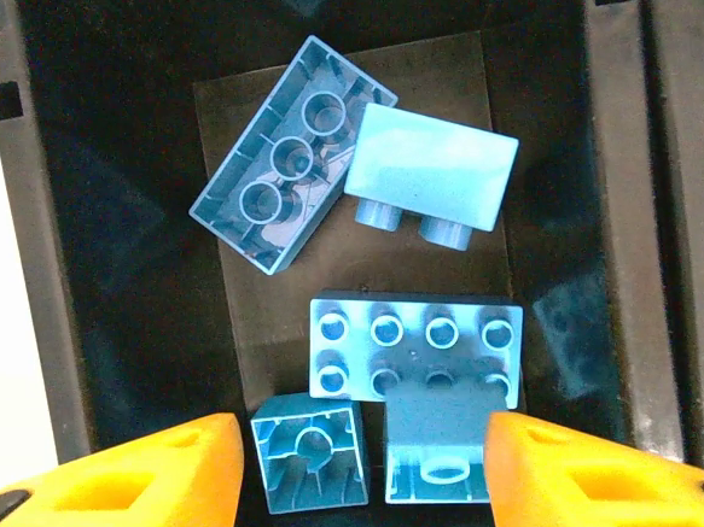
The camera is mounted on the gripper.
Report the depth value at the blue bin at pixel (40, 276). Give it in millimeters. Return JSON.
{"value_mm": 93}
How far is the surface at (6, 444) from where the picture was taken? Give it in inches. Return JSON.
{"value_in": 7.3}
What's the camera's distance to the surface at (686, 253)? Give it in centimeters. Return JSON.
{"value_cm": 7.9}
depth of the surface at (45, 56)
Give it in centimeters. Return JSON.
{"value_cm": 9.5}
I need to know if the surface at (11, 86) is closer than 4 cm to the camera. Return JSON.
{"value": false}
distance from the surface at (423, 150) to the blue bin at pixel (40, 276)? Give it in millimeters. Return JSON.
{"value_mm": 80}
